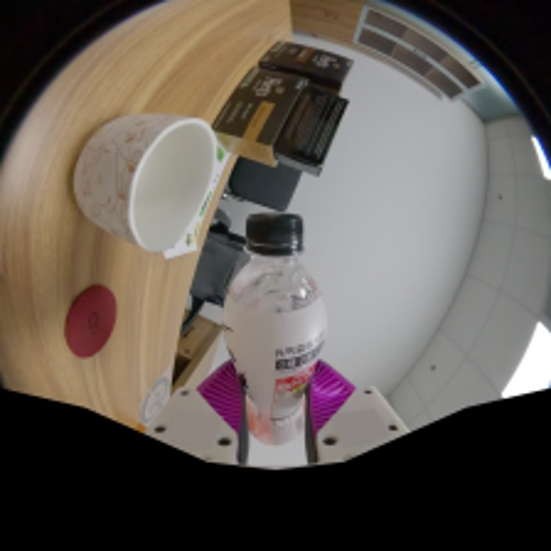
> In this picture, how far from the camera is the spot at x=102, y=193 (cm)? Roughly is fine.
8 cm
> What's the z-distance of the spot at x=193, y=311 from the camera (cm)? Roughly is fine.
111 cm
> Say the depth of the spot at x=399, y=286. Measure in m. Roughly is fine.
1.55 m
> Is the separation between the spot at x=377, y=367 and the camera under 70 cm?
Nope
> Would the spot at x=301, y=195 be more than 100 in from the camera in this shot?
Nope
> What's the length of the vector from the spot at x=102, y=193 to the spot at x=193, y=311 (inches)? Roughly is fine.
44 in
